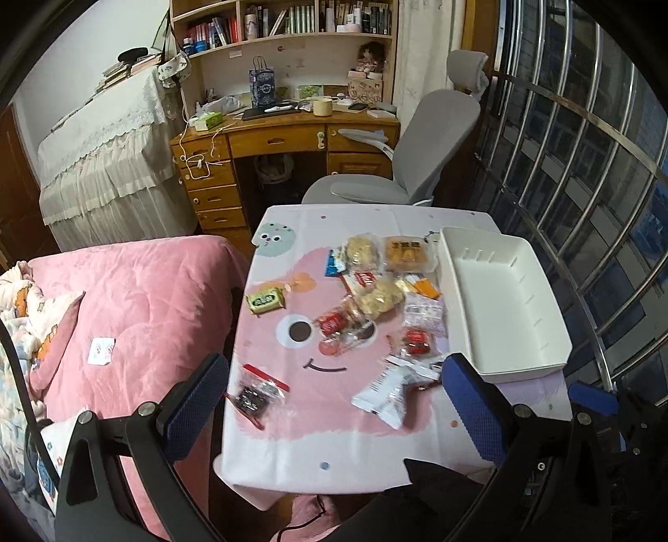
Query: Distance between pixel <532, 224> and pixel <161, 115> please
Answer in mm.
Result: 1736 millimeters
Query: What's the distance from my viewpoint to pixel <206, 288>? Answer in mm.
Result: 705 millimeters
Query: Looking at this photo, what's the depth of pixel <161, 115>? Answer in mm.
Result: 943 millimeters
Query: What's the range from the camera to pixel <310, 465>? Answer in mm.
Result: 311 millimeters
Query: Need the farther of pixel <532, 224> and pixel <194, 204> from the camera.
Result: pixel <194, 204>
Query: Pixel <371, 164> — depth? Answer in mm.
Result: 1214 millimeters
